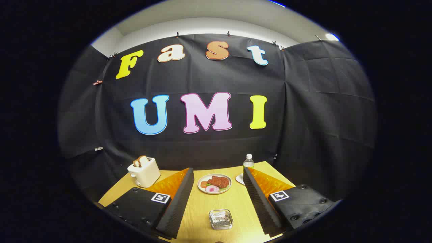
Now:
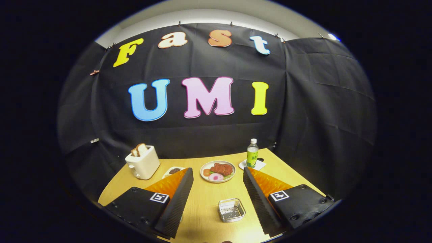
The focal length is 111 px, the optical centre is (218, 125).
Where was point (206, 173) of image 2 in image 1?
[203, 185]
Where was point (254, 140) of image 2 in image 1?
[250, 155]
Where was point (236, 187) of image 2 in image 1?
[230, 198]
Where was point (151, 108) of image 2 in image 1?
[152, 123]
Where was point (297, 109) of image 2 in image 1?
[297, 121]
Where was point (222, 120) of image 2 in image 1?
[221, 135]
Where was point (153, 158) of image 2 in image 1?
[154, 169]
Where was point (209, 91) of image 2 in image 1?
[207, 107]
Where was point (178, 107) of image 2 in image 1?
[177, 122]
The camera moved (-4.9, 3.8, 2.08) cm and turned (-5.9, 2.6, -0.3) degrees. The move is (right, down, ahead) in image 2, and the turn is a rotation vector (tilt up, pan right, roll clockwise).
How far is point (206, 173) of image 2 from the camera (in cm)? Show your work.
Same point in image 1: (203, 185)
Lens distortion: too large to triangulate
Depth by eye ≈ 56.2 cm
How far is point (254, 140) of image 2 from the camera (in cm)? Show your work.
Same point in image 1: (250, 155)
Lens distortion: too large to triangulate
Depth by eye ≈ 53.6 cm
